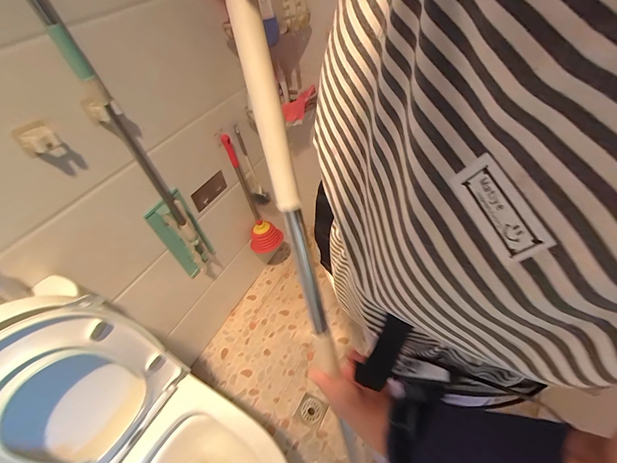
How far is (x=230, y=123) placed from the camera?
3.532 feet

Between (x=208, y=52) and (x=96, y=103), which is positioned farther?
(x=208, y=52)

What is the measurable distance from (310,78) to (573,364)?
3.769 ft

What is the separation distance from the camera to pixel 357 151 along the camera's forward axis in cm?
24.4

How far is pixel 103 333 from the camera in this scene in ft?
2.007

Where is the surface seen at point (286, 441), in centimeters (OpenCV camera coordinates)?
(-7.9, 75.1, 107.7)

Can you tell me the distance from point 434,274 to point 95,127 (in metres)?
0.821

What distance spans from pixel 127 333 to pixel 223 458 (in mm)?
471

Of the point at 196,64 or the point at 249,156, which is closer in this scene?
the point at 196,64

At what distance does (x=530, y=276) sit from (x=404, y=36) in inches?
5.73

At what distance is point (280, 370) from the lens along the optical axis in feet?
4.098

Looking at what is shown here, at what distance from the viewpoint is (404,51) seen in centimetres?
17.7

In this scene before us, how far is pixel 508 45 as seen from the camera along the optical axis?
0.400 ft

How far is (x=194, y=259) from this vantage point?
1093 millimetres

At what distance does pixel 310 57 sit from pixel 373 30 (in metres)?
0.979

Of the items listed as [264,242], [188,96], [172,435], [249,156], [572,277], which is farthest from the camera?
[264,242]

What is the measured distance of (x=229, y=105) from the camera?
3.429 ft

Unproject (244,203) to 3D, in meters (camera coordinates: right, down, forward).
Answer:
(-0.278, -0.123, 1.307)

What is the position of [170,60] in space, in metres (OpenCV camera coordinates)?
(-0.377, -0.467, 0.825)

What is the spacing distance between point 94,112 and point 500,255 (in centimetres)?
81.7

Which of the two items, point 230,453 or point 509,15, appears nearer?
point 509,15

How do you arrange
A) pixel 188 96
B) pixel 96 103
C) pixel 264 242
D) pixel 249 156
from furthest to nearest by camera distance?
pixel 264 242 > pixel 249 156 > pixel 188 96 > pixel 96 103

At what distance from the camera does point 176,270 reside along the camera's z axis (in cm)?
106.5
